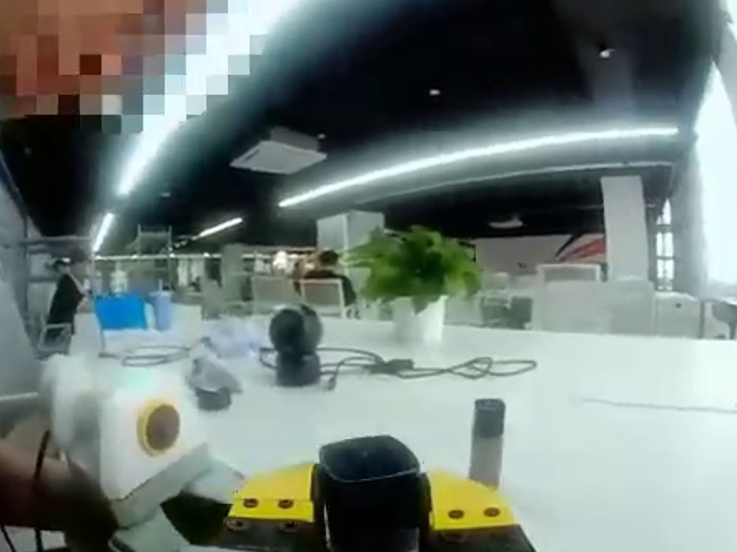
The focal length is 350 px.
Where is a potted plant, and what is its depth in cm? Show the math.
Location: (420, 266)
Edges: (386, 302), (458, 243)
Apparent size = √((458 − 386)² + (302 − 243)²) = 93 px
True size ≈ 24.4 cm
Distance from the camera = focal length × true size ÷ apparent size = 350 × 24.4 ÷ 93 = 91.8 cm
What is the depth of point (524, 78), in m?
2.55
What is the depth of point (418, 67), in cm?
253.8
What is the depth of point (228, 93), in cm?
269.0
